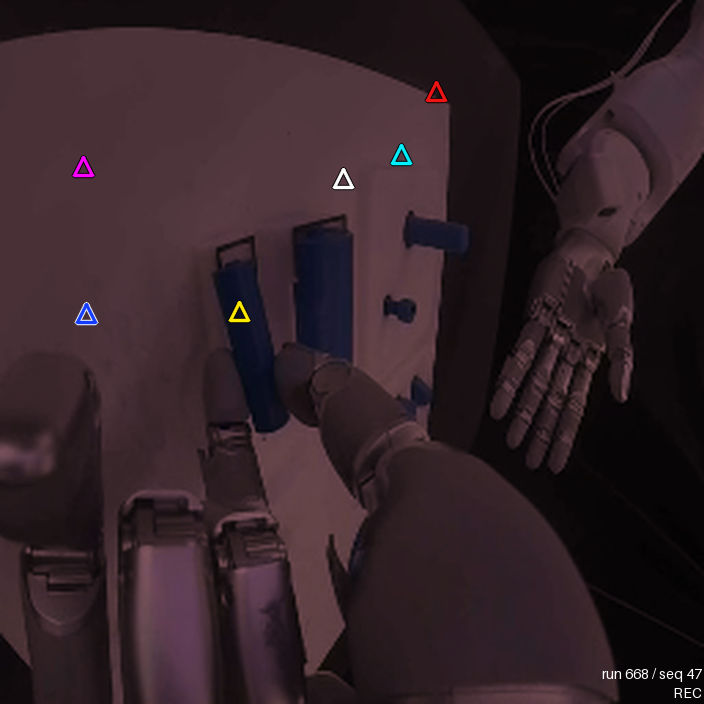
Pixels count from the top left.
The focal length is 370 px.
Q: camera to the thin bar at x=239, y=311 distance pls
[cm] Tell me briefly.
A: Roughly 13.0 cm.
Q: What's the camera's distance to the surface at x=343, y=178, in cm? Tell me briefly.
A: Around 21.0 cm.
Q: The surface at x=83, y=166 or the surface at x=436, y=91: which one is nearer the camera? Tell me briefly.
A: the surface at x=83, y=166
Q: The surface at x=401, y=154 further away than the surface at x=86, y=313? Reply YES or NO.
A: YES
